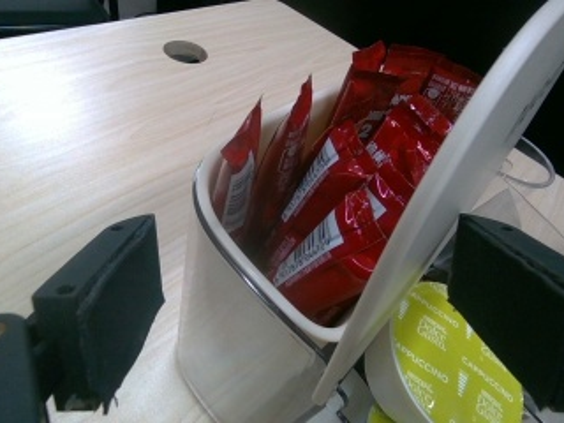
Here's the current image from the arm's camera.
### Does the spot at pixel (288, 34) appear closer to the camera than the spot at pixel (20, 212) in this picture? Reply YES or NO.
NO

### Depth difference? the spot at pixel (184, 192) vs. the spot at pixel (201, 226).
18.1cm

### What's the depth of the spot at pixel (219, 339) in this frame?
14.2cm

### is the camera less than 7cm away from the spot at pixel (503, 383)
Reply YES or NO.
NO

